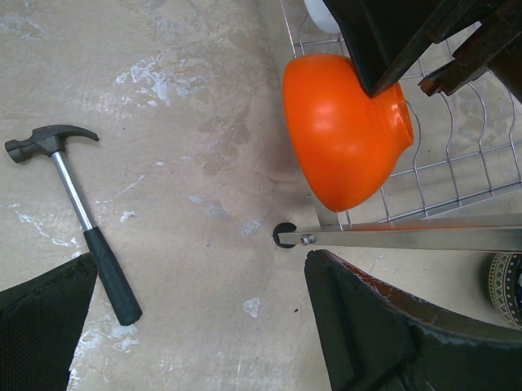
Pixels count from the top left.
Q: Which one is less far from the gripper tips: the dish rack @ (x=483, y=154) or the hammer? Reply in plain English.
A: The hammer sits closer.
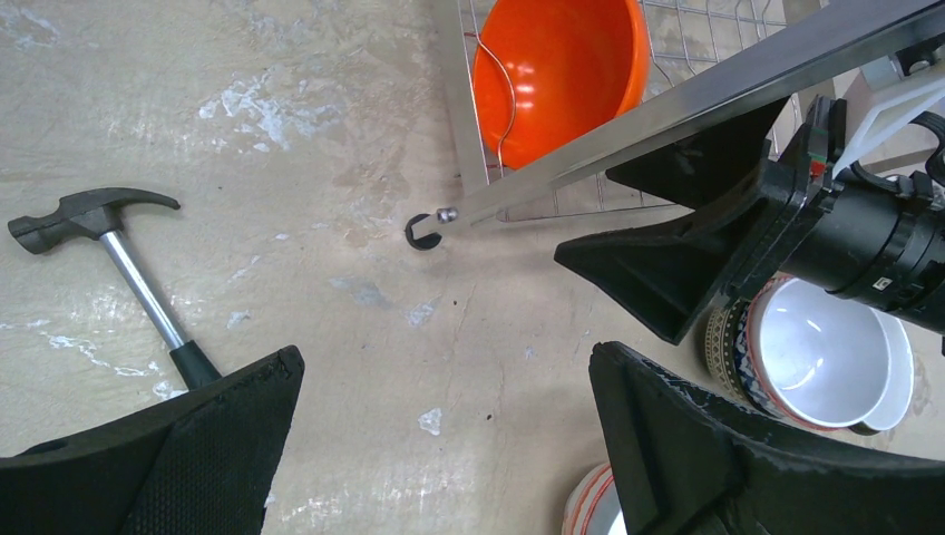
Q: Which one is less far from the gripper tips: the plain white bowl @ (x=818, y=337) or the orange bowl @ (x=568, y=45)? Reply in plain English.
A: The orange bowl sits closer.
